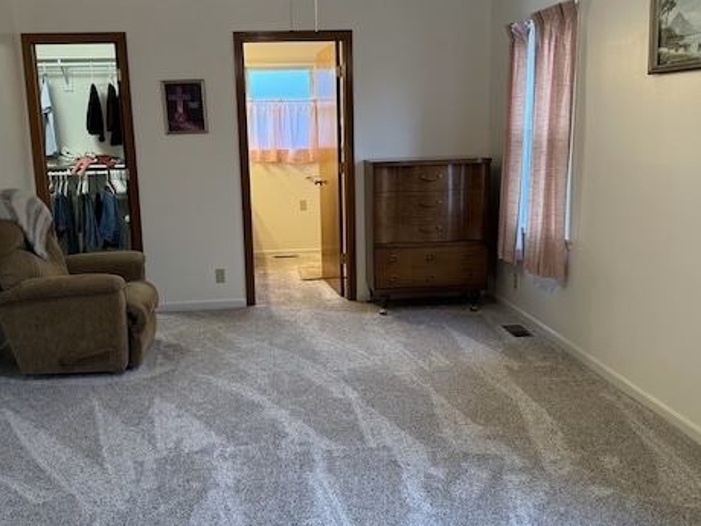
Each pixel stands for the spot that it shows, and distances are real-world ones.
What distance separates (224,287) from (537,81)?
2599 millimetres

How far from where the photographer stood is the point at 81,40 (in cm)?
418

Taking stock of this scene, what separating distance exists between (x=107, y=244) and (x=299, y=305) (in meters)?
1.78

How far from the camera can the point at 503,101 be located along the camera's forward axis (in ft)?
14.7

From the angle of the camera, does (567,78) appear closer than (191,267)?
Yes

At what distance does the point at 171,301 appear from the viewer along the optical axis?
4.69m

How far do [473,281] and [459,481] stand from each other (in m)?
2.34

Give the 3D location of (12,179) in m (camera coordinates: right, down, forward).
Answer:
(-2.20, -0.55, 3.97)

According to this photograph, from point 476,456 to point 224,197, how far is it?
2.78 metres

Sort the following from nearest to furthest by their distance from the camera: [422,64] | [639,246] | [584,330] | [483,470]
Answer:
[483,470], [639,246], [584,330], [422,64]

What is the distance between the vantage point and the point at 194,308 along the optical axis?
472 centimetres

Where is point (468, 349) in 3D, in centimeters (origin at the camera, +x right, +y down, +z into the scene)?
(70, 52, 380)

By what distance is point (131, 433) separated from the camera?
2757mm

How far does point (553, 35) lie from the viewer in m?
3.55

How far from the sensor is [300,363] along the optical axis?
3602 millimetres

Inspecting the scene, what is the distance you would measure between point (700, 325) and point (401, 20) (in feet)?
9.73

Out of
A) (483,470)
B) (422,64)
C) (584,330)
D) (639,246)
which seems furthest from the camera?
(422,64)

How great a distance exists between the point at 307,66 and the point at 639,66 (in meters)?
3.98

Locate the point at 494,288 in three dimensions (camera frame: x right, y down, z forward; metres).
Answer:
(1.09, 0.20, 4.86)

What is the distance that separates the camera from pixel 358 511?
220 cm

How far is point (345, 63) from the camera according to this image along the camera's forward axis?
456 cm

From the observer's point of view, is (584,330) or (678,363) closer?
(678,363)
